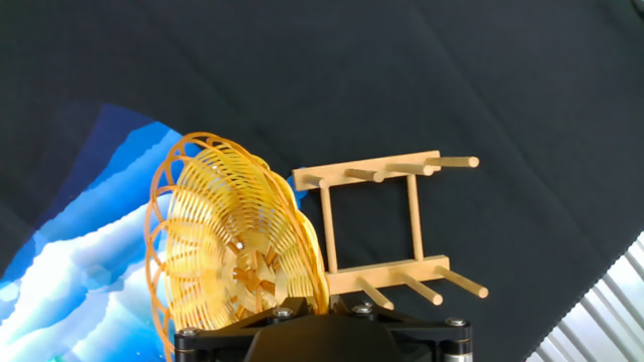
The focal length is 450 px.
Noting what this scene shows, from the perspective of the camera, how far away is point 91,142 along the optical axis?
16.79 inches

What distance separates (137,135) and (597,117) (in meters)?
0.507

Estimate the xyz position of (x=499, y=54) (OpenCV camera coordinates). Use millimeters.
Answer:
(191, -146, 502)

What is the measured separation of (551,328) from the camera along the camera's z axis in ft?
1.781

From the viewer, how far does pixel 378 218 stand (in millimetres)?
487

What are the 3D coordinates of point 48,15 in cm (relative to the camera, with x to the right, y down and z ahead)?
(-25.1, -15.6, 41.1)

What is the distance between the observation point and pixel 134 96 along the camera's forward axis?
43.1 centimetres

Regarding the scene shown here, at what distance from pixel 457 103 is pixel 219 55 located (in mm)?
254

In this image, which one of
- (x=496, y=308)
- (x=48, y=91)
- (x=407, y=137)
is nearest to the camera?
(x=48, y=91)

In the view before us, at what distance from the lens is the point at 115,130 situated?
0.430 m

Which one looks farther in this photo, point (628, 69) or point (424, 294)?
point (628, 69)

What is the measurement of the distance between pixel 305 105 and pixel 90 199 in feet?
0.739

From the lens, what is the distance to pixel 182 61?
1.433 feet

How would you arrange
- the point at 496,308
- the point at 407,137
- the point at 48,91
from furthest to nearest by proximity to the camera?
the point at 496,308 → the point at 407,137 → the point at 48,91

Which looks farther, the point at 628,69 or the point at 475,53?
the point at 628,69

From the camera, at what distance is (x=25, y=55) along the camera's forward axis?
41.0 centimetres

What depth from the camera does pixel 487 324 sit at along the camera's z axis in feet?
1.720

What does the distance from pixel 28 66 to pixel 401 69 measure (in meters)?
0.356

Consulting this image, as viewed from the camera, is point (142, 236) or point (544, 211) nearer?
point (142, 236)

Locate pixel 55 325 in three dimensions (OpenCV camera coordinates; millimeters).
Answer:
(-256, 131, 432)

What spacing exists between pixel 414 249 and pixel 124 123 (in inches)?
12.58

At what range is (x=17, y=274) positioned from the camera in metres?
0.422

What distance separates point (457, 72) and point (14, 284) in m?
0.487
